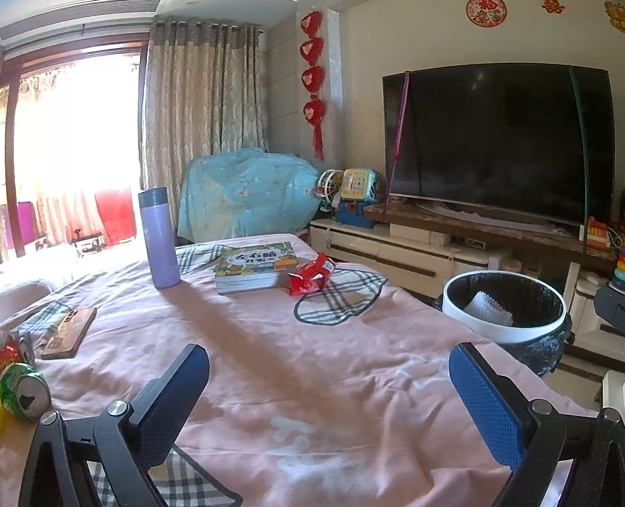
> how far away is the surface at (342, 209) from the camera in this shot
It's about 170 cm away.
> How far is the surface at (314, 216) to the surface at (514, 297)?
The distance is about 153 cm.
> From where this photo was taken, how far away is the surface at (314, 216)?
Depth: 187 cm.
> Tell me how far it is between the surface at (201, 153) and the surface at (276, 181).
Best guess: 74 cm.
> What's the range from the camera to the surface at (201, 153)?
About 209 cm from the camera.
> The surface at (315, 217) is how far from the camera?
Its depth is about 187 cm.
